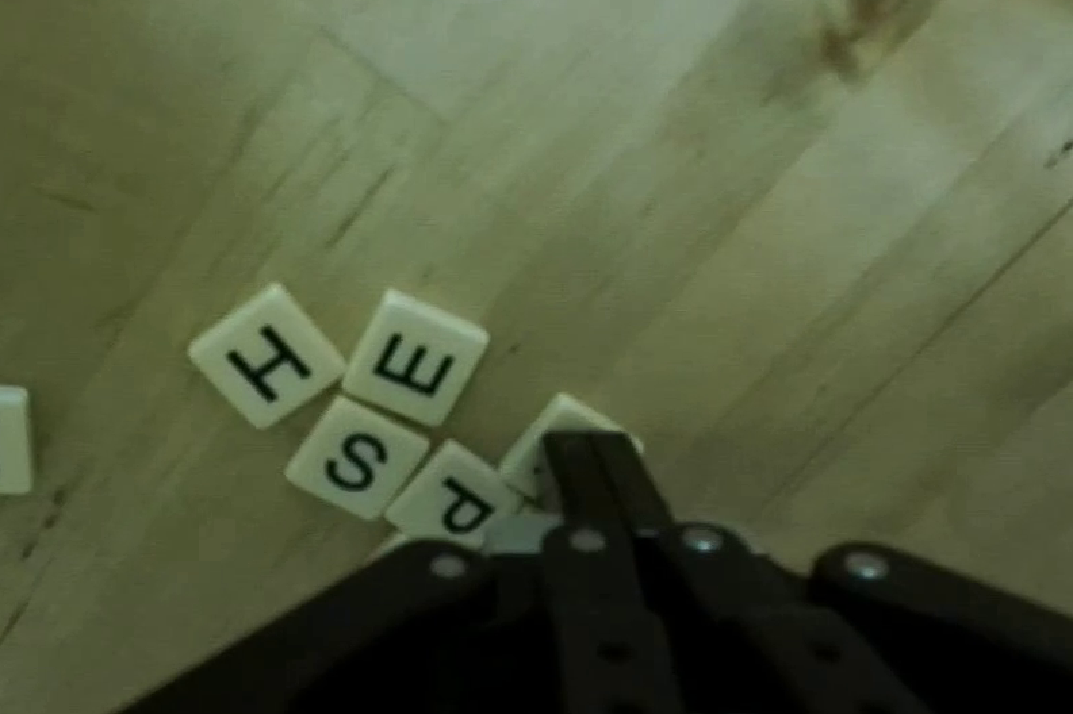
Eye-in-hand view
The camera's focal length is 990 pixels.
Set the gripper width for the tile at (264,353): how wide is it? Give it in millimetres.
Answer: 19 mm.
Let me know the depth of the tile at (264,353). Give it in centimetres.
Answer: 15.9 cm.
